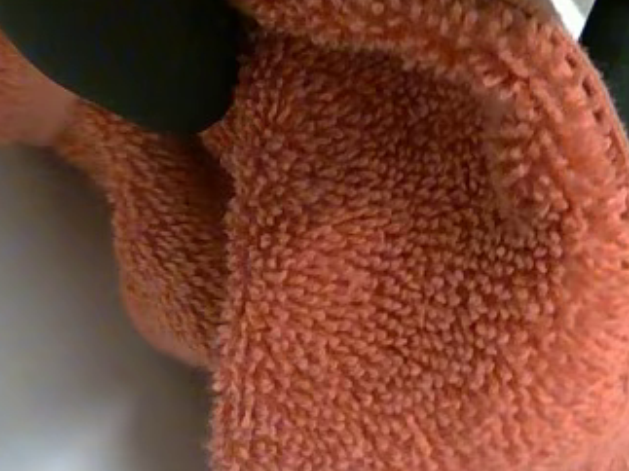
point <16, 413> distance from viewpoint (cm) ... 13.7
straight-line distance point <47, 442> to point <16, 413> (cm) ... 0.8
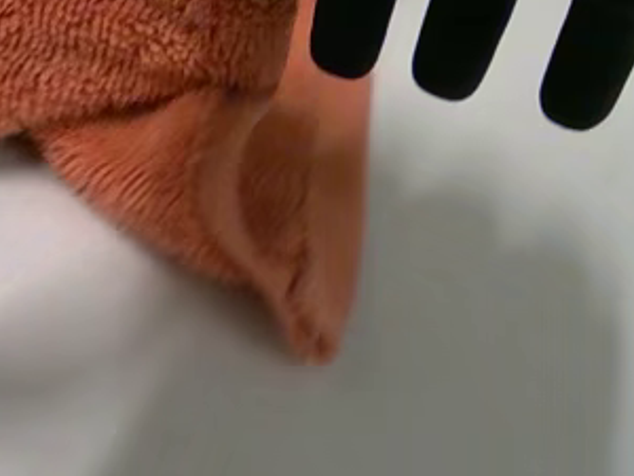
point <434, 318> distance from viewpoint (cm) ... 16.0
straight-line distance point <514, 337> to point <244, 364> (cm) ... 5.5
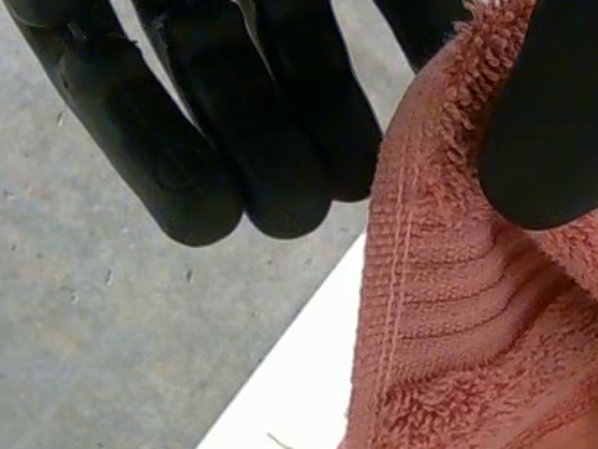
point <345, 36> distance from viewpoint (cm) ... 65.0
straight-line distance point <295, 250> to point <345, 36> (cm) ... 20.1
